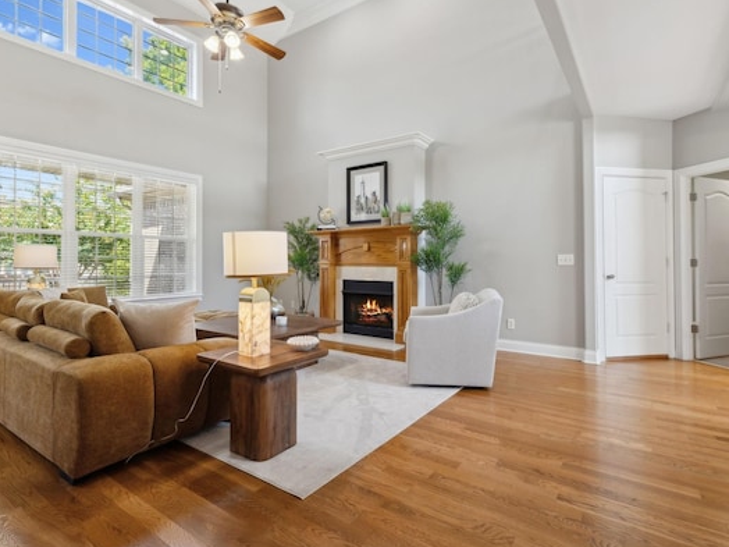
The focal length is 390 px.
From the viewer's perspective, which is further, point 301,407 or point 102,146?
point 102,146

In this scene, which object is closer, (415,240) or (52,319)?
(52,319)

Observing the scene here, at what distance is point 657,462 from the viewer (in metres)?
2.11

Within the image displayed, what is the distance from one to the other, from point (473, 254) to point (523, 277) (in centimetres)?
69

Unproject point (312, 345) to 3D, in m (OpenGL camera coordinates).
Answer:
(-0.31, -0.43, -2.33)

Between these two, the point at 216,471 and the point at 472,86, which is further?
the point at 472,86

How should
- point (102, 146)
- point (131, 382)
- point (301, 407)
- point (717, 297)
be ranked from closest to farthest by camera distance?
point (131, 382), point (301, 407), point (717, 297), point (102, 146)

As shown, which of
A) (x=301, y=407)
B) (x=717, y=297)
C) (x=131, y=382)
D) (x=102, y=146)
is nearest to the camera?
(x=131, y=382)

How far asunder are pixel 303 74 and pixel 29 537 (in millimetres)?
7032

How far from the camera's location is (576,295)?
4432mm

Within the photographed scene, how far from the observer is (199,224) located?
643 centimetres

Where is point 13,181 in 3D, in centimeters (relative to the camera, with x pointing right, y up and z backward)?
(-408, 107, -460)

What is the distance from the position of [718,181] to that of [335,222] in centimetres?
478

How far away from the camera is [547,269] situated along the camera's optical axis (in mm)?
4615

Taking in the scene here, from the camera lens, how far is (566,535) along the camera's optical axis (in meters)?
1.56

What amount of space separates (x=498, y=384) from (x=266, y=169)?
5812 mm

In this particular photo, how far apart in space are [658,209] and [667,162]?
0.55 meters

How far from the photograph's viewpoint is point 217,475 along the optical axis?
2028 millimetres

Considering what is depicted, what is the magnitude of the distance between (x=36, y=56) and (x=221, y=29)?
2883mm

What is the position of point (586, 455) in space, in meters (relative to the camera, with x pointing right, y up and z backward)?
(1.27, -1.04, -2.19)

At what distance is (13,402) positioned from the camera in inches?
93.5

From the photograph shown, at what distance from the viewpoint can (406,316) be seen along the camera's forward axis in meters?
5.03

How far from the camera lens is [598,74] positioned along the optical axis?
11.2 ft
